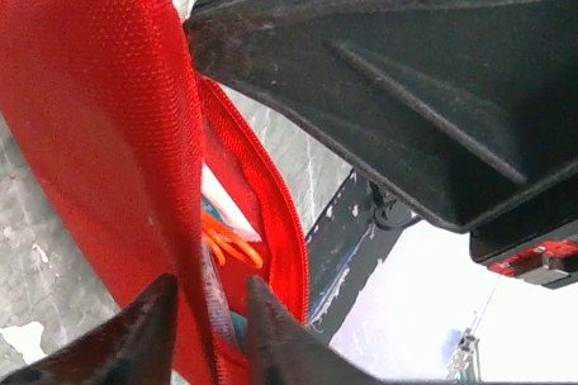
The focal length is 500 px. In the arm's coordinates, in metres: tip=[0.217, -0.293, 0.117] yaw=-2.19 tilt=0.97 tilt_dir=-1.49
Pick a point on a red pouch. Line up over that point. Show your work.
Red pouch: pixel (76, 44)
Going straight down, the gripper lands at: (52, 216)
Error right in the image ≈ -0.039 m (as if seen from straight overhead; perspective puts the point's pixel right of the landing spot)
Error up in the image ≈ 0.068 m
Image right, in the arm's axes = (cos(yaw), sin(yaw)) = (cos(-2.19), sin(-2.19)) = (-0.580, -0.814)
Image up, in the arm's axes = (-sin(yaw), cos(yaw)) = (0.814, -0.580)
Move = error right * image right + error up * image up = -0.039 * (-0.580, -0.814) + 0.068 * (0.814, -0.580) = (0.078, -0.008) m
New position = tip + move = (0.217, -0.293) + (0.078, -0.008) = (0.295, -0.301) m
Length of the move = sqrt(0.078^2 + (-0.008)^2) = 0.078 m
Lined up before moving (within 0.02 m)? 0.078 >= 0.02, so no
